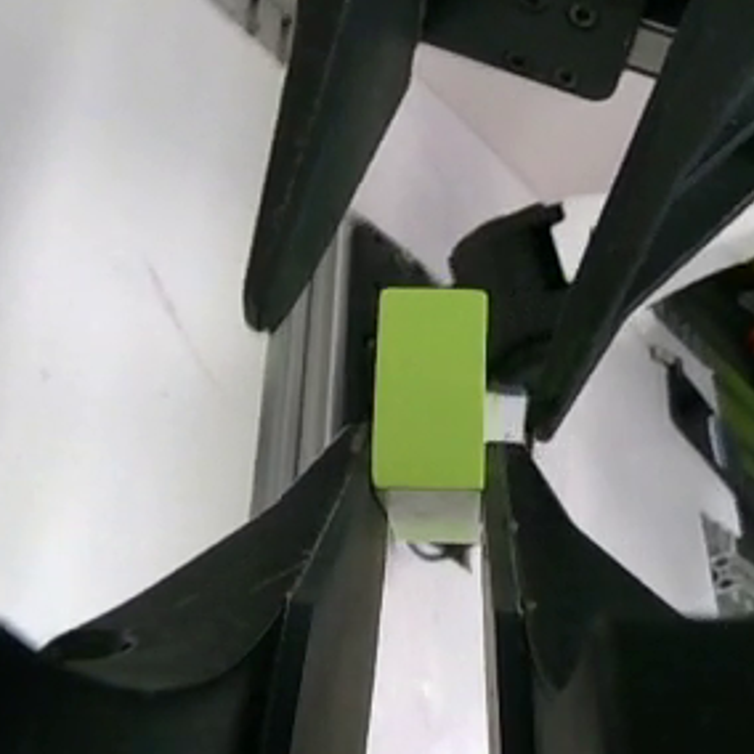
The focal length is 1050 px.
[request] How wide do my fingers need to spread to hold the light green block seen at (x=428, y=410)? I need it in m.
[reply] Looks like 0.013 metres.
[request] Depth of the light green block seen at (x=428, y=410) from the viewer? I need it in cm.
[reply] 12.6 centimetres from the camera.
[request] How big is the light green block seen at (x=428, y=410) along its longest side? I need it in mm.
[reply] Maybe 25 millimetres.
